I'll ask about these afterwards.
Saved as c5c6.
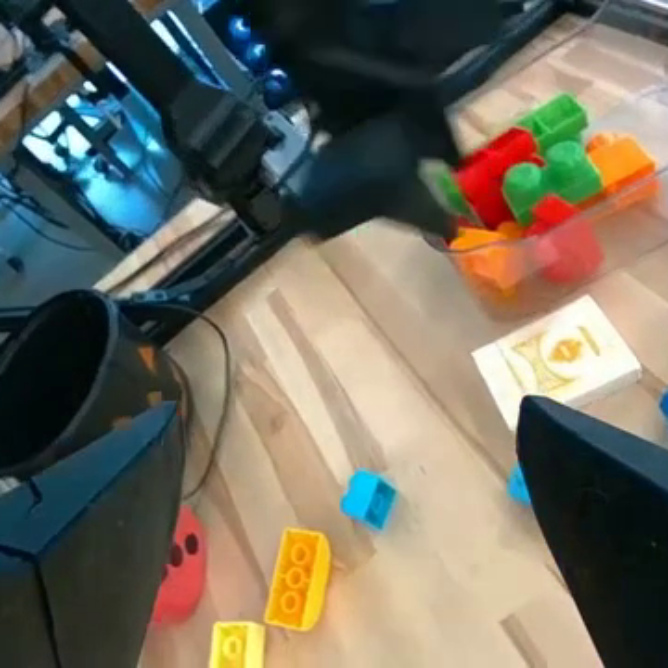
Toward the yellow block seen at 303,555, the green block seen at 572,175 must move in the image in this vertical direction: down.
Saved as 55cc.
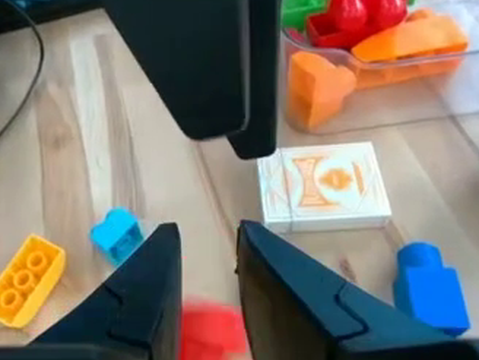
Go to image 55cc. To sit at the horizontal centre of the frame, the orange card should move left.
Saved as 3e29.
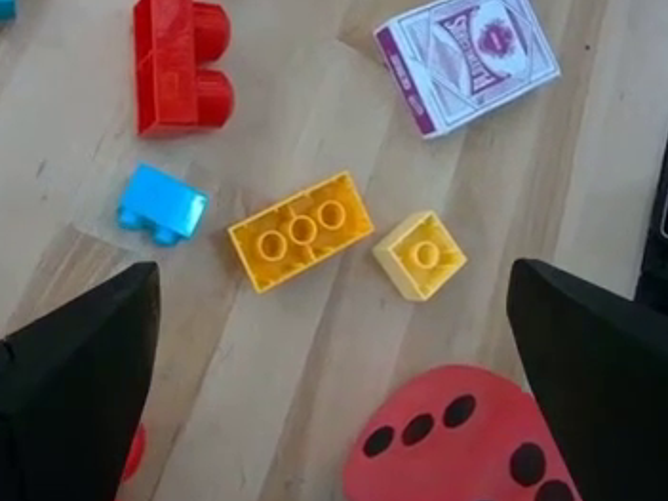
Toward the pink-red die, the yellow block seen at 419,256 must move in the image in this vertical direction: down.
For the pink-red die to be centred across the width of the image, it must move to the left.
